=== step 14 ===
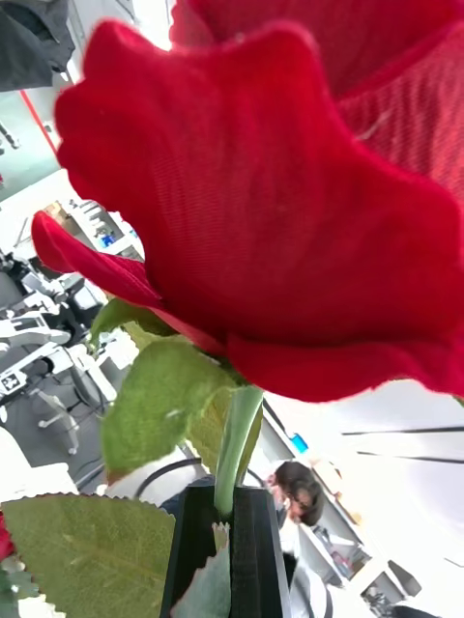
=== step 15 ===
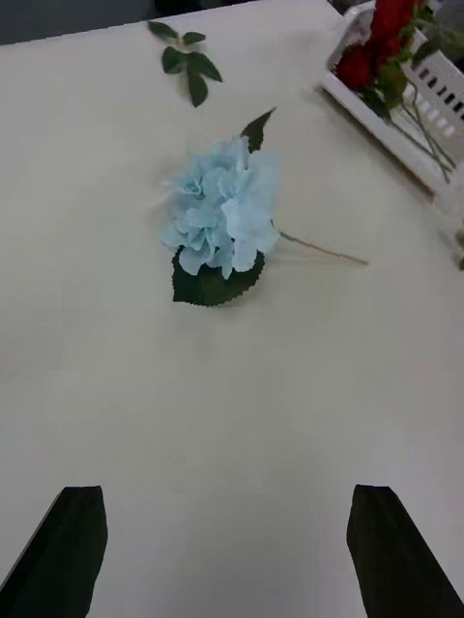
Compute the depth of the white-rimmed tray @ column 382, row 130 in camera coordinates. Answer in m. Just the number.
0.66
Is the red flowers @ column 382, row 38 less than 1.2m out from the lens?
yes
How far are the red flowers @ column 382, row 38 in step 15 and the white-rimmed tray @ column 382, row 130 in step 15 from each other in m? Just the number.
0.16
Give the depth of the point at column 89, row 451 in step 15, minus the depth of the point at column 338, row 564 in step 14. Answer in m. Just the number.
-4.47
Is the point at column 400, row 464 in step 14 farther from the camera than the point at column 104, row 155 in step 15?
yes
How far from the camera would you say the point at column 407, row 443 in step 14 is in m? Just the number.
4.17
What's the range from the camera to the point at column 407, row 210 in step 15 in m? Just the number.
0.64
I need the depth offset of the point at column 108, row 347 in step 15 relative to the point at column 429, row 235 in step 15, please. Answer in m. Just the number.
-0.32
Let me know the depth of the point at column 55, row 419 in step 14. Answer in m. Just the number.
3.44
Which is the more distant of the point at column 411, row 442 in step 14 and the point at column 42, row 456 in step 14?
point at column 411, row 442 in step 14
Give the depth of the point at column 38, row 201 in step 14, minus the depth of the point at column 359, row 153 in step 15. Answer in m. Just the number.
4.74
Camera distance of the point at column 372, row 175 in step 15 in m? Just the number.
0.64
